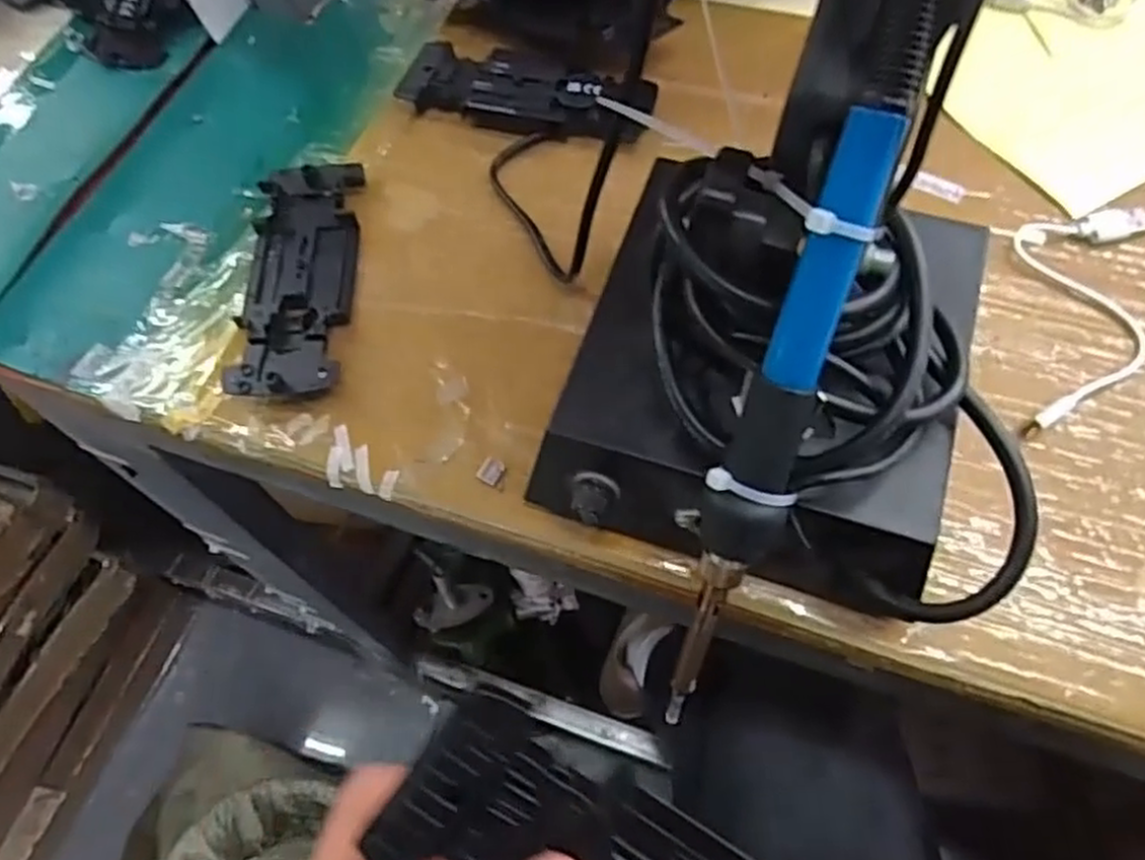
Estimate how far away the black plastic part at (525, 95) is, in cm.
38.5
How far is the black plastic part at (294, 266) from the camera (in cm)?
34.0
